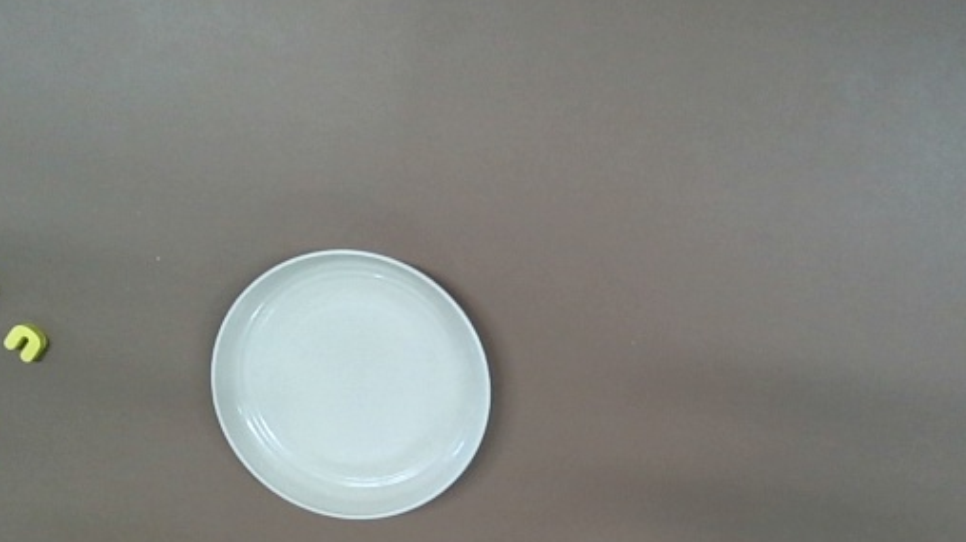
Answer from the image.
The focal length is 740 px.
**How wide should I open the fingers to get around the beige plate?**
That'd be about 20.1 cm.

